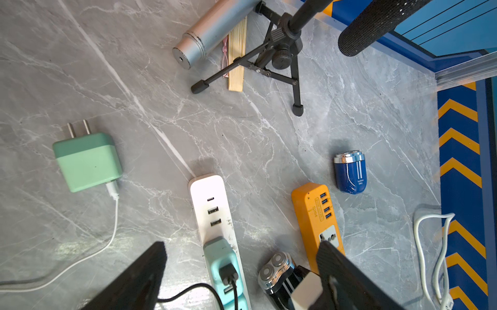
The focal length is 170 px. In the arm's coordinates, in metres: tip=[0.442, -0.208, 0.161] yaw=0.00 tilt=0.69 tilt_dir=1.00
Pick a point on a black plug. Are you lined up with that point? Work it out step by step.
Black plug: at (228, 271)
Where the gripper would land if lowered straight down: (202, 208)
Gap right in the image ~ 0.015 m
Gap up in the image ~ -0.043 m
Image right, in the arm's axes = (cos(yaw), sin(yaw)) = (cos(0.00), sin(0.00)) = (1.000, 0.000)
Image up, in the arm's axes = (-sin(yaw), cos(yaw)) = (0.000, 1.000)
Move = gap right * image right + gap up * image up = 0.015 * (1.000, 0.000) + (-0.043) * (0.000, 1.000) = (0.015, -0.043) m
Target = tip + move = (0.442, -0.208) + (0.015, -0.043) = (0.457, -0.251) m
Distance to move = sqrt(0.015**2 + (-0.043)**2) = 0.046 m
Lined up (within 0.02 m)? 0.046 >= 0.02, so no
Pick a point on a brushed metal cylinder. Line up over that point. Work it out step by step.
Brushed metal cylinder: at (212, 31)
Where the gripper would land if lowered straight down: (202, 208)
Gap right in the image ~ 0.004 m
Gap up in the image ~ 0.191 m
Image right, in the arm's axes = (cos(yaw), sin(yaw)) = (cos(0.00), sin(0.00)) = (1.000, 0.000)
Image up, in the arm's axes = (-sin(yaw), cos(yaw)) = (0.000, 1.000)
Move = gap right * image right + gap up * image up = 0.004 * (1.000, 0.000) + 0.191 * (0.000, 1.000) = (0.004, 0.191) m
Target = tip + move = (0.442, -0.208) + (0.004, 0.191) = (0.446, -0.017) m
Distance to move = sqrt(0.004**2 + 0.191**2) = 0.191 m
Lined up already (within 0.02 m)? 0.191 >= 0.02, so no
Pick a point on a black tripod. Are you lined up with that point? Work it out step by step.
Black tripod: at (280, 53)
Where the gripper would land if lowered straight down: (202, 208)
Gap right in the image ~ 0.067 m
Gap up in the image ~ 0.157 m
Image right, in the arm's axes = (cos(yaw), sin(yaw)) = (cos(0.00), sin(0.00)) = (1.000, 0.000)
Image up, in the arm's axes = (-sin(yaw), cos(yaw)) = (0.000, 1.000)
Move = gap right * image right + gap up * image up = 0.067 * (1.000, 0.000) + 0.157 * (0.000, 1.000) = (0.067, 0.157) m
Target = tip + move = (0.442, -0.208) + (0.067, 0.157) = (0.509, -0.051) m
Distance to move = sqrt(0.067**2 + 0.157**2) = 0.171 m
Lined up (within 0.02 m)? 0.171 >= 0.02, so no
